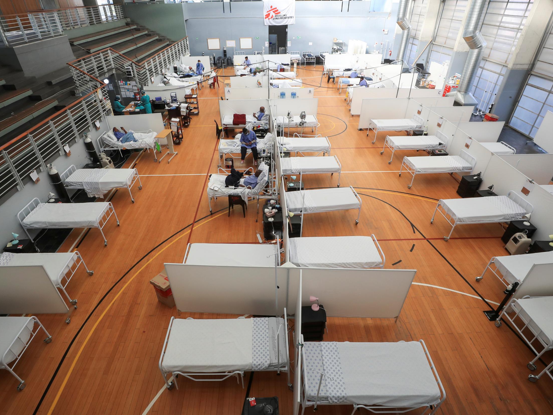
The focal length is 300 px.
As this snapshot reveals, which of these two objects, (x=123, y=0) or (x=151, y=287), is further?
(x=123, y=0)

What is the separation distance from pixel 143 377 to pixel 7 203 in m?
4.81

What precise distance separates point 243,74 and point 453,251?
1598 cm

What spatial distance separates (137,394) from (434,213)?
7043mm

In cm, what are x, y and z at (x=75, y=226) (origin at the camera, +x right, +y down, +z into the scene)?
(-430, 40, 626)

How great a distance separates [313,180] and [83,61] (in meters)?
9.52

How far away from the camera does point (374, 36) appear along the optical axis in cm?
2343

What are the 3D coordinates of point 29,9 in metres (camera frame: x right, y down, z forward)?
(-10.44, -8.33, 12.30)

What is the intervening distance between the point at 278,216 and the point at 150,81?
12.2 meters

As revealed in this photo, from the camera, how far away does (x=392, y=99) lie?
11485mm

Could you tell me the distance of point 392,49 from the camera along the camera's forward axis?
23.4 m

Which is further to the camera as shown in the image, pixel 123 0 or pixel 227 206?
pixel 123 0

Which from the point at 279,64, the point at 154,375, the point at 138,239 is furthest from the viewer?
the point at 279,64

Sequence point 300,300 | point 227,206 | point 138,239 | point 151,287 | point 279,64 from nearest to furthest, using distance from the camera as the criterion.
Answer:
1. point 300,300
2. point 151,287
3. point 138,239
4. point 227,206
5. point 279,64

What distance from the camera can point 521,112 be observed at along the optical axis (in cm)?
1228

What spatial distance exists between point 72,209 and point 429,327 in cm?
755

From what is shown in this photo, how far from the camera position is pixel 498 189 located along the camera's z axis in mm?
7589

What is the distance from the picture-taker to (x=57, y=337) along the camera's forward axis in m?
4.81

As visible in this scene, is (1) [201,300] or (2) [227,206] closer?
(1) [201,300]

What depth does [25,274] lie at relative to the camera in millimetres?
4571

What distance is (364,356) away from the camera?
3.94 meters

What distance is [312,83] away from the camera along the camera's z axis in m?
18.8

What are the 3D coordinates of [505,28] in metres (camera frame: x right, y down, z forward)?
(9.65, -7.55, 12.78)
